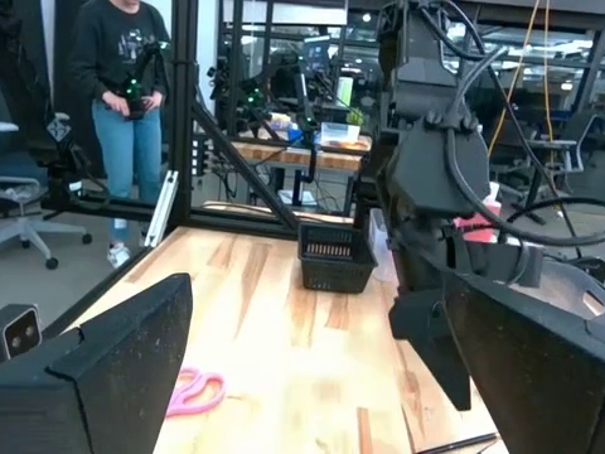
- Please tell me the depth of the surface at (541,399) as seen from the camera. I need it in cm. Write numbers in words.
- Eight centimetres.
- which of the surface at (339,343) and the surface at (579,114) does the camera see from farther away
- The surface at (579,114).
- Distance of the surface at (470,413) from the lens? I need it in cm. Write numbers in words.
- Forty centimetres.
